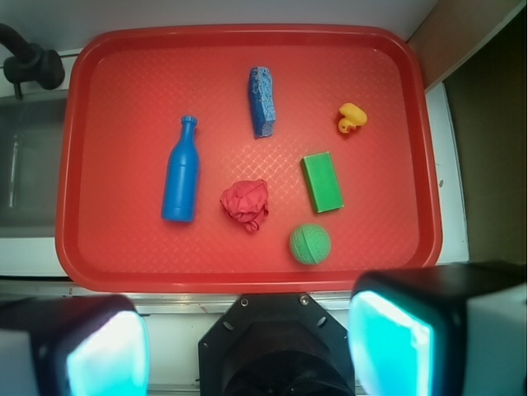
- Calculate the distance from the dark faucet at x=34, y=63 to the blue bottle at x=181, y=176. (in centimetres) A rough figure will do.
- approx. 23 cm
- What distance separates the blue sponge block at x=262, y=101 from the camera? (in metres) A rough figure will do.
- approx. 0.29 m
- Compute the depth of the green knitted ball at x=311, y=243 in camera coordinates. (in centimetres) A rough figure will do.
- approx. 27 cm
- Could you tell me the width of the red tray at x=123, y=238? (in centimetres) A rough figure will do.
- approx. 42 cm
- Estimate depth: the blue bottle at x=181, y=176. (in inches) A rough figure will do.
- approx. 11 in
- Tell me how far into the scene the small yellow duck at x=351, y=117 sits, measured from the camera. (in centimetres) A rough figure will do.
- approx. 31 cm
